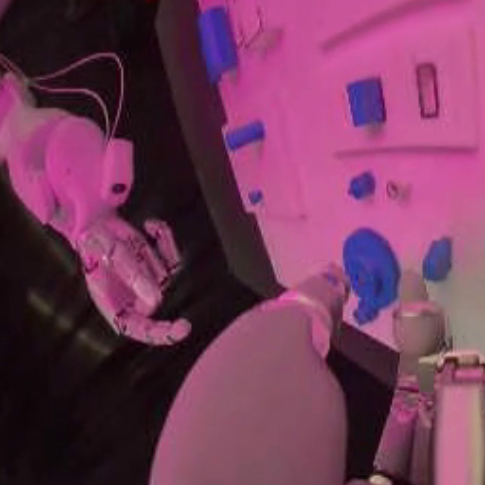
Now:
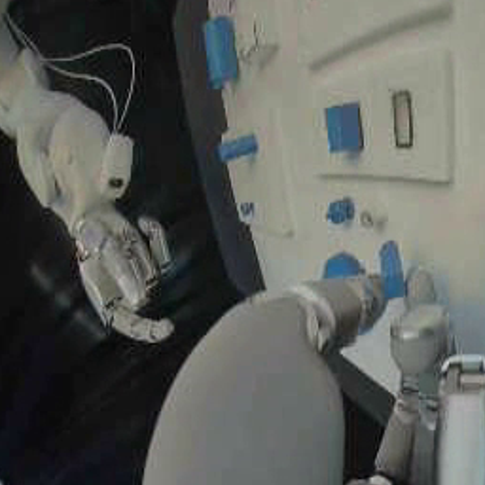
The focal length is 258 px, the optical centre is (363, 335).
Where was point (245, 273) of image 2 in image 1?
[251, 264]
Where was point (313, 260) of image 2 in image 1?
[330, 240]
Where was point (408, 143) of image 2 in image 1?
[433, 112]
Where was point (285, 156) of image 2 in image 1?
[296, 138]
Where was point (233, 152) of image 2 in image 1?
[238, 141]
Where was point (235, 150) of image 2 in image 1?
[240, 139]
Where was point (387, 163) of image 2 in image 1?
[412, 134]
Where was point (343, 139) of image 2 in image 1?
[363, 114]
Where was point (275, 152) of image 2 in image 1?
[285, 136]
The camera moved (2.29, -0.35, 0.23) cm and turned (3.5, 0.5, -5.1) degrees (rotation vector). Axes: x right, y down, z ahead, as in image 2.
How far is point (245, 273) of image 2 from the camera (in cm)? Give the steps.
Same point in image 1: (251, 264)
Lens distortion: too large to triangulate
Depth ≈ 46.9 cm
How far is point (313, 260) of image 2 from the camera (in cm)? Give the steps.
Same point in image 1: (330, 240)
Lens distortion: too large to triangulate
Depth ≈ 26.8 cm
